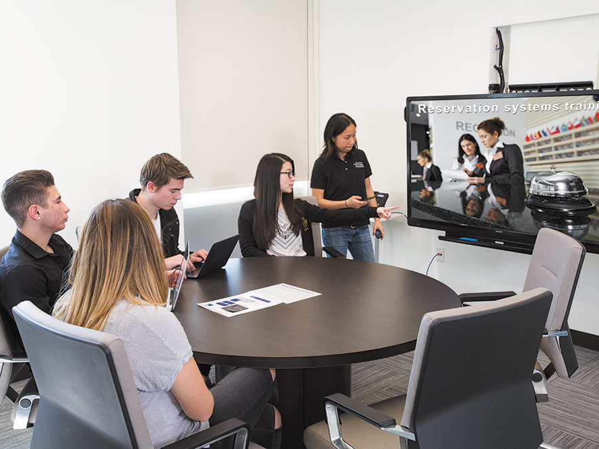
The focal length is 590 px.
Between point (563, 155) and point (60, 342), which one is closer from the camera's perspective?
point (60, 342)

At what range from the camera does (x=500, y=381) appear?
1.67 m

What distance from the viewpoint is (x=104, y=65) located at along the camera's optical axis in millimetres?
3557

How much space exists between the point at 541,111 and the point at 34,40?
295 cm

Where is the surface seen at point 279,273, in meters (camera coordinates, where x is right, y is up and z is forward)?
(-0.10, -0.24, 2.86)

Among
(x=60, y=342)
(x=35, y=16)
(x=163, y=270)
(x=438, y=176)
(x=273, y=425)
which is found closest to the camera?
(x=60, y=342)

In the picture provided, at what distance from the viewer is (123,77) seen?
3.65m

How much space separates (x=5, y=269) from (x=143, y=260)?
35.6 inches

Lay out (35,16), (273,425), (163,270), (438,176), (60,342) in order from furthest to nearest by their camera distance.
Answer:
(438,176)
(35,16)
(273,425)
(163,270)
(60,342)

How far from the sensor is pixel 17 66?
3.20 m

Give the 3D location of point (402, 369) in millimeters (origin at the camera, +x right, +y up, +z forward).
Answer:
(649, -912, 3704)

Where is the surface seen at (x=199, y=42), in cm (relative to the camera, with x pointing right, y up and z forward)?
(-73, 133, 430)

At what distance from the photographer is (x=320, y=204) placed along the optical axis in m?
4.10

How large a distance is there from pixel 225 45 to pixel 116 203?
3.16 meters

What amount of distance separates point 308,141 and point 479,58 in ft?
5.59

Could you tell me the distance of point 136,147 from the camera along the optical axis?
3752 mm

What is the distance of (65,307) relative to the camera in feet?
5.34

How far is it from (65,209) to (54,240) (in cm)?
15

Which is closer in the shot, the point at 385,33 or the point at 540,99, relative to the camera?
the point at 540,99

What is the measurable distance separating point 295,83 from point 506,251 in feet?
7.42

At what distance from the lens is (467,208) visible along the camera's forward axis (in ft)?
13.2

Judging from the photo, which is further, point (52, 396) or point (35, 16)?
point (35, 16)

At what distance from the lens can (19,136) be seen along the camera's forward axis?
10.6ft
